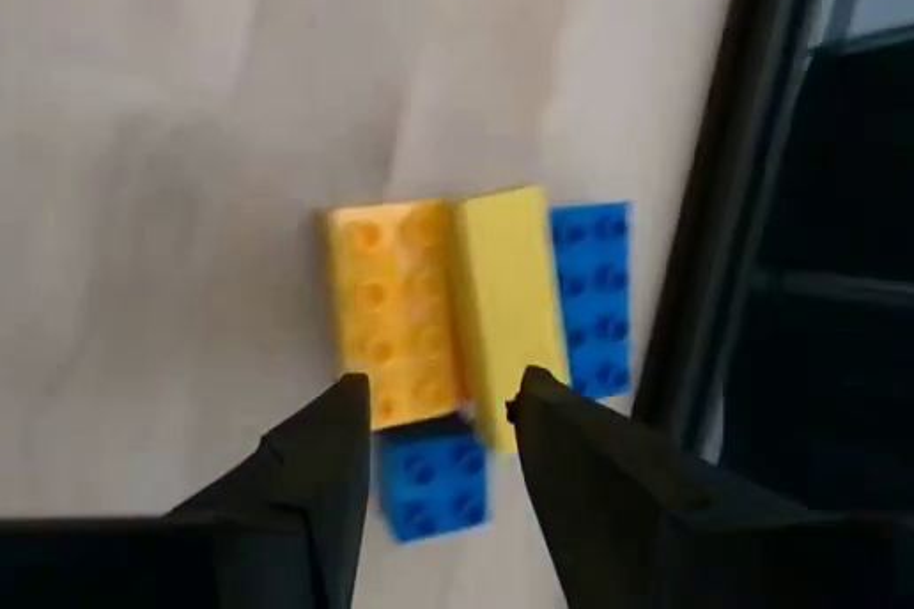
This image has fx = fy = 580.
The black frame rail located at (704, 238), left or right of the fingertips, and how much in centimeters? Right: 10.0 cm.
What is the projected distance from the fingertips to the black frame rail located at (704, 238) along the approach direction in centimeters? ~9.6 cm.
